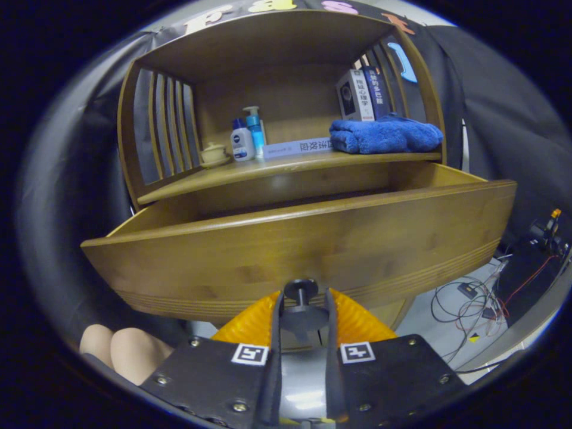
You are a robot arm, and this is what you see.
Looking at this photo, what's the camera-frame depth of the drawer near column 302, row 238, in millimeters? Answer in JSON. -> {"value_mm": 140}
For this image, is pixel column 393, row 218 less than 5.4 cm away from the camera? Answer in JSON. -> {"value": false}
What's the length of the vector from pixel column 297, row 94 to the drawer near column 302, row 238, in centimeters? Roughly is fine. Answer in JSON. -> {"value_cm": 59}
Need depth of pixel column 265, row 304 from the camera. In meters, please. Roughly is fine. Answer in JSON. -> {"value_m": 0.12}
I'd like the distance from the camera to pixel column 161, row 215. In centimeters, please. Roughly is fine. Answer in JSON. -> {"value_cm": 30}
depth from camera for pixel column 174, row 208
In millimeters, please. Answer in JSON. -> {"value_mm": 345}
